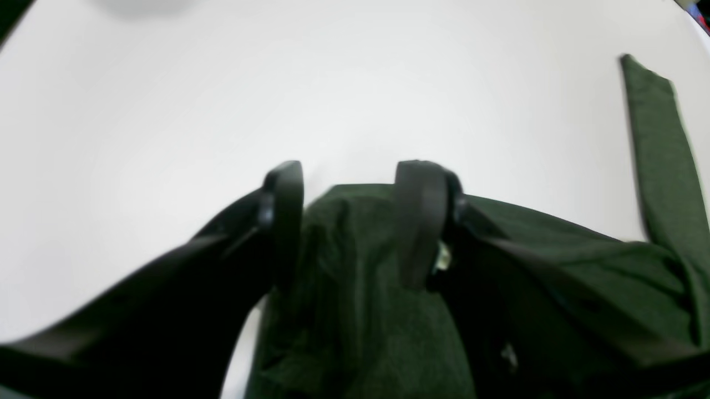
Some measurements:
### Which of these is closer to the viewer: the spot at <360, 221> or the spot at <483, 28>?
That's the spot at <360, 221>.

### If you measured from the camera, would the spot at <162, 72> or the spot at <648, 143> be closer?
The spot at <162, 72> is closer to the camera.

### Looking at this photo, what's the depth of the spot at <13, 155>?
Roughly 5.4 inches.

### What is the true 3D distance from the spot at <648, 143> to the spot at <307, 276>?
14.9 inches

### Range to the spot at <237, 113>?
Estimated at 7.1 inches.

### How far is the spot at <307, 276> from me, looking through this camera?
The spot at <307, 276> sits about 6.5 inches away.

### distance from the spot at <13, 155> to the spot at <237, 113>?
Around 4.1 inches, point to point.

